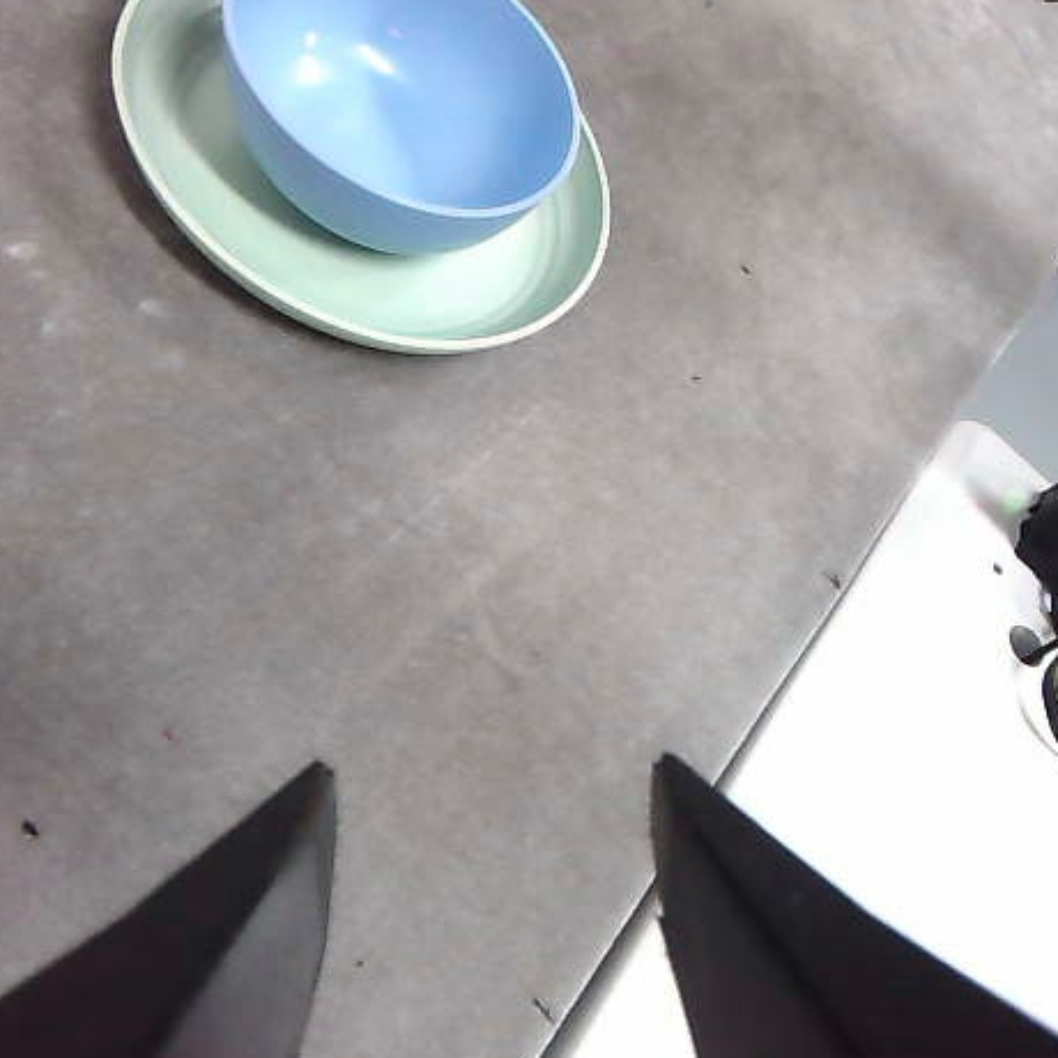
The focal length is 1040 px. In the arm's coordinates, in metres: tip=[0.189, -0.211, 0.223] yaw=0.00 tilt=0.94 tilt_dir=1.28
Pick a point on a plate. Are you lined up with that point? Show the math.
Plate: pixel (488, 295)
Spot straight below the gripper: (239, 997)
Offset right in the image ≈ 0.067 m
Offset up in the image ≈ 0.264 m
Image right, in the arm's axes = (cos(yaw), sin(yaw)) = (cos(0.00), sin(0.00)) = (1.000, 0.000)
Image up, in the arm's axes = (-sin(yaw), cos(yaw)) = (0.000, 1.000)
Move = offset right × image right + offset up × image up = 0.067 × (1.000, 0.000) + 0.264 × (0.000, 1.000) = (0.067, 0.264) m
New position = tip + move = (0.189, -0.211) + (0.067, 0.264) = (0.256, 0.053) m
Distance to move = √(0.067² + 0.264²) = 0.272 m
Lined up (within 0.02 m)? 0.272 ≥ 0.02, so no
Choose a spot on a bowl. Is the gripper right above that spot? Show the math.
Bowl: pixel (412, 113)
Spot straight below the gripper: (239, 997)
Offset right in the image ≈ 0.028 m
Offset up in the image ≈ 0.342 m
Image right, in the arm's axes = (cos(yaw), sin(yaw)) = (cos(0.00), sin(0.00)) = (1.000, 0.000)
Image up, in the arm's axes = (-sin(yaw), cos(yaw)) = (0.000, 1.000)
Move = offset right × image right + offset up × image up = 0.028 × (1.000, 0.000) + 0.342 × (0.000, 1.000) = (0.028, 0.342) m
New position = tip + move = (0.189, -0.211) + (0.028, 0.342) = (0.217, 0.131) m
Distance to move = √(0.028² + 0.342²) = 0.343 m
Lined up (within 0.02 m)? 0.343 ≥ 0.02, so no
